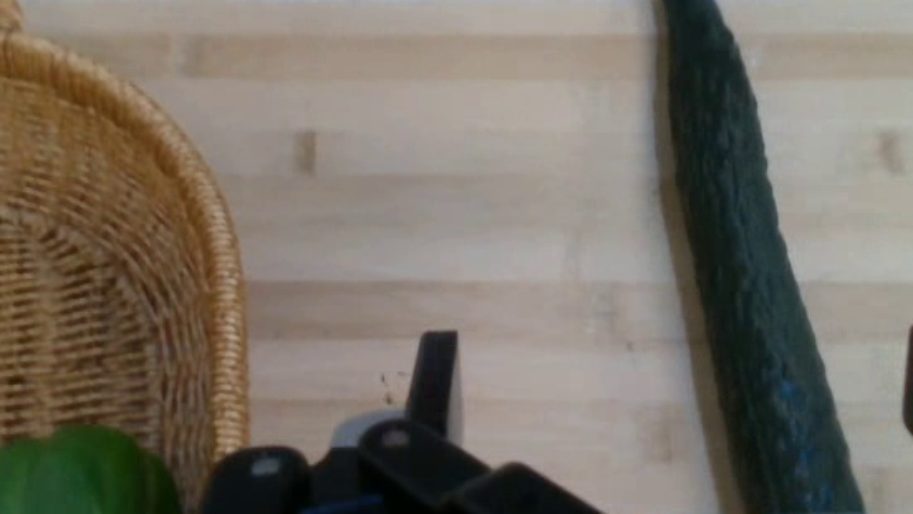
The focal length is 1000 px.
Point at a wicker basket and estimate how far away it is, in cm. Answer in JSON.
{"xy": [93, 269], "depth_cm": 40.1}
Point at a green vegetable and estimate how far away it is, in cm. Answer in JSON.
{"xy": [68, 508], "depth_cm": 30.2}
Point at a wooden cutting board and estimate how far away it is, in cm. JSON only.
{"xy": [458, 171], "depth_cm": 43.3}
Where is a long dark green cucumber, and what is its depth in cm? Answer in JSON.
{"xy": [738, 252], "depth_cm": 38.6}
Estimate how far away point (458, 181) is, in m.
0.430
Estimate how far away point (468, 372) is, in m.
0.392
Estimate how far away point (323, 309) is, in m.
0.405
